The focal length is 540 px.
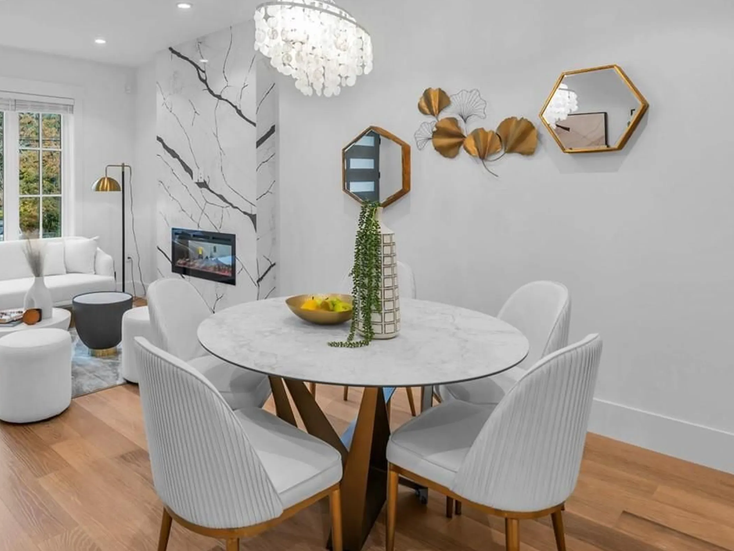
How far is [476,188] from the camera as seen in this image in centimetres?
329

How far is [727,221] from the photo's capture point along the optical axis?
2682 mm

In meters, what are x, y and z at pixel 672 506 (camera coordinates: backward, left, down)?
(-2.57, -1.15, 0.87)

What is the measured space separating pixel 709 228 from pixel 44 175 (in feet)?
17.5

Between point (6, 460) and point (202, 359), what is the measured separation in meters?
1.09

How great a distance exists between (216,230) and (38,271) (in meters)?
1.50

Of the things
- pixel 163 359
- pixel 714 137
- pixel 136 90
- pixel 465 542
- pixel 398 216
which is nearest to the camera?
pixel 163 359

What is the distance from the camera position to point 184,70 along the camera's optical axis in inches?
180

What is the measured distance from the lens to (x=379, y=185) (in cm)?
363

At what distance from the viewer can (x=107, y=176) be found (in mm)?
5301

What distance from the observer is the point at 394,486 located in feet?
6.30

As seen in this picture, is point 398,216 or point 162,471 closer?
point 162,471

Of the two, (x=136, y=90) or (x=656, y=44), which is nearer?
(x=656, y=44)

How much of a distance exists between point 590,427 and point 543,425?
1799 millimetres

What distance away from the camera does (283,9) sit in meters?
2.04

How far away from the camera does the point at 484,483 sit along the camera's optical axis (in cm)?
171

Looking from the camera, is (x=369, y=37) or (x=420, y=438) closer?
(x=420, y=438)

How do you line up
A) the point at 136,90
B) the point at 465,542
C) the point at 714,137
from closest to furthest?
the point at 465,542 < the point at 714,137 < the point at 136,90

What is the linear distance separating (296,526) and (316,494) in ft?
1.95

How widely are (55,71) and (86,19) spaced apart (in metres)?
1.41

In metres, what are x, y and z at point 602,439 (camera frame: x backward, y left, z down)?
(-3.14, -1.12, 0.77)

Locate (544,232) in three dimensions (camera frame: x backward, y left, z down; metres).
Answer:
(-3.12, -0.91, -0.26)

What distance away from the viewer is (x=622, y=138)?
280cm
